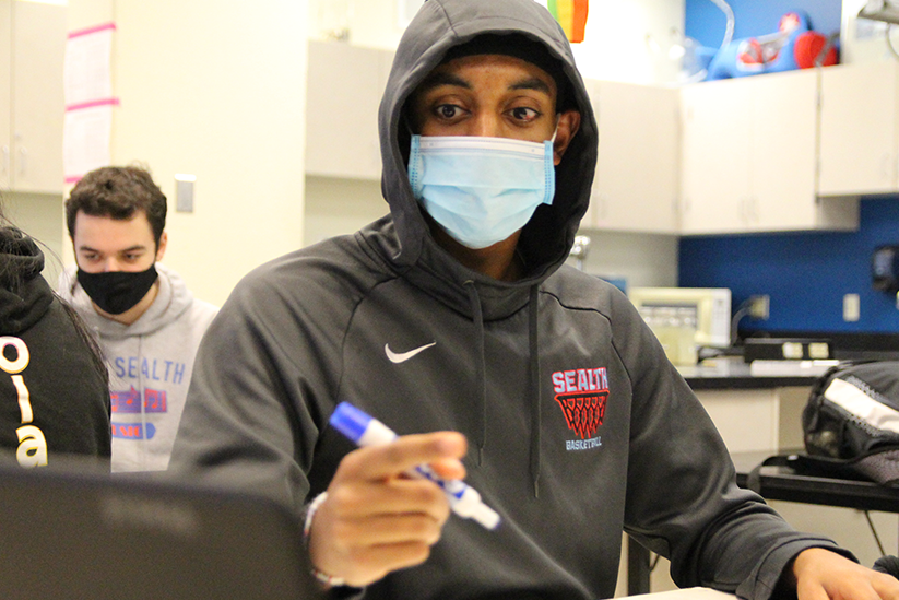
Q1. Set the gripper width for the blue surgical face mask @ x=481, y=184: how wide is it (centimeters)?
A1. Roughly 15.2 centimeters.

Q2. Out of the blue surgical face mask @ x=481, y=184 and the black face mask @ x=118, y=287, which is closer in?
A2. Pretty sure it's the blue surgical face mask.

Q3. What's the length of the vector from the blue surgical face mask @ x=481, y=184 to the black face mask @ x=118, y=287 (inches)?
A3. It comes to 39.5 inches.

